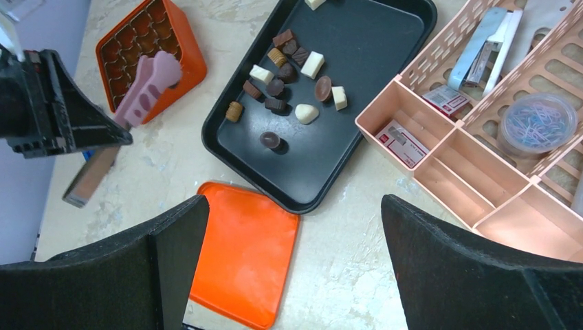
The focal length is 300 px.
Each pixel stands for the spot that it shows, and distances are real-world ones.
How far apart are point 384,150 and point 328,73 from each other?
0.593 ft

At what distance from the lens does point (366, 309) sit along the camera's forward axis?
1.236ft

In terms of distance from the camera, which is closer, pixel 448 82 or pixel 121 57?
pixel 448 82

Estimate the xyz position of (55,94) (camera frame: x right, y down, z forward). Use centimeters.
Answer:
(-23.6, -7.4, 28.8)

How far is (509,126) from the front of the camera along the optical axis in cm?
30.4

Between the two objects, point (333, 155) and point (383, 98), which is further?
point (333, 155)

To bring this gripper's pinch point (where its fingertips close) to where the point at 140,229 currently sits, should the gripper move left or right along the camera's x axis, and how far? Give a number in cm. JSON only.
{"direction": "left", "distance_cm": 5.1}

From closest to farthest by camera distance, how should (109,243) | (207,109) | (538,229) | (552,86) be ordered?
(109,243)
(538,229)
(552,86)
(207,109)

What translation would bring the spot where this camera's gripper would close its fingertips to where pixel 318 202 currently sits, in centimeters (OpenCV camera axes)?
(3.0, 2.8, 24.9)

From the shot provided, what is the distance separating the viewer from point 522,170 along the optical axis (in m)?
0.332

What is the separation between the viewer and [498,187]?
13.19 inches

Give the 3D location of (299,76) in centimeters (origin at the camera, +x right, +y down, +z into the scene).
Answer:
(0.3, -14.6, 46.8)

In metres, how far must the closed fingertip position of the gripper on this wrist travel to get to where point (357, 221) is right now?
0.268

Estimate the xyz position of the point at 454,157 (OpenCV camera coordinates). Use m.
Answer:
(0.189, -0.015, 0.356)

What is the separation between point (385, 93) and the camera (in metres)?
0.332

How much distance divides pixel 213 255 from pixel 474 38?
0.467 m

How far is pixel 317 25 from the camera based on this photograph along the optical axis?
18.56 inches

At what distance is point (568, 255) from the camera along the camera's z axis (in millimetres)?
297

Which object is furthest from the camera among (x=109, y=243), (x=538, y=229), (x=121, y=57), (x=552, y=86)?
(x=121, y=57)

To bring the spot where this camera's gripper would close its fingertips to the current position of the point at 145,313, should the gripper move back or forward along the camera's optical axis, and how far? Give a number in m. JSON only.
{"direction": "back", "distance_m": 0.062}

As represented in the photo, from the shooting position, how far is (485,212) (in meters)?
0.334

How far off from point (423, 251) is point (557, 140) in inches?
11.10

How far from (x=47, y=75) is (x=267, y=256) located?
33.1cm

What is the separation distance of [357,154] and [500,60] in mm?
196

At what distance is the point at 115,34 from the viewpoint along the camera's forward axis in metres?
0.581

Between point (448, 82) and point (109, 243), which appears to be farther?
point (448, 82)

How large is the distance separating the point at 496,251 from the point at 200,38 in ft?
1.982
